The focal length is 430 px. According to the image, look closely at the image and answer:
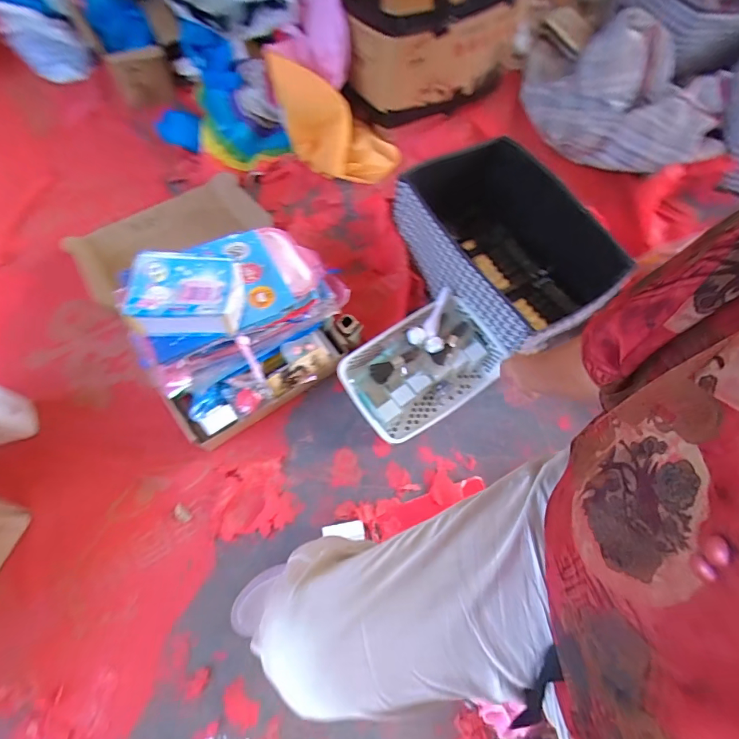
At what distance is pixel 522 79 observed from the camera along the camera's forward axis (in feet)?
4.31

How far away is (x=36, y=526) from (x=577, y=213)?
1256 mm

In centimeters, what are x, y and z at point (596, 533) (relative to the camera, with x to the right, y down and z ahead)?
(13.3, 9.6, 24.9)

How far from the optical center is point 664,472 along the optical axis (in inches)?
8.53

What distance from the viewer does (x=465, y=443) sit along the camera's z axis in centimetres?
83.5

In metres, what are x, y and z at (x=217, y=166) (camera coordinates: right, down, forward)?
(-0.367, -0.490, 1.037)

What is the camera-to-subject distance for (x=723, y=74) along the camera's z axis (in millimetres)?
1085

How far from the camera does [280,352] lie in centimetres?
79.2

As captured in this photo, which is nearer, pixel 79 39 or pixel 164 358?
pixel 164 358

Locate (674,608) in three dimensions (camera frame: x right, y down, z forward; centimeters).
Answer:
(14.3, 11.2, 19.9)

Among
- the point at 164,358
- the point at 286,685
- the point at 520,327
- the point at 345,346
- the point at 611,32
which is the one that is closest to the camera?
the point at 286,685

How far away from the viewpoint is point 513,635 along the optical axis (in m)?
0.33

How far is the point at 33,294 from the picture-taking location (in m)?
0.97

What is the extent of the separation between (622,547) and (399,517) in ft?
1.89

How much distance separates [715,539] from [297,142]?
1155 millimetres

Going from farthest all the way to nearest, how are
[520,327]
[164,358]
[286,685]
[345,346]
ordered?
1. [345,346]
2. [520,327]
3. [164,358]
4. [286,685]

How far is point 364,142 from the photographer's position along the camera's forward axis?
1081 millimetres

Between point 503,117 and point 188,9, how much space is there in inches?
34.86

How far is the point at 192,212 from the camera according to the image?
39.26 inches

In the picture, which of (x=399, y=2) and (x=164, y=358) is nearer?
(x=164, y=358)

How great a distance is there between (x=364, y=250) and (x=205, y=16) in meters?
0.67

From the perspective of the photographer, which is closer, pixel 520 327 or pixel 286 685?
pixel 286 685

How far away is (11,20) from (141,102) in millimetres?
326
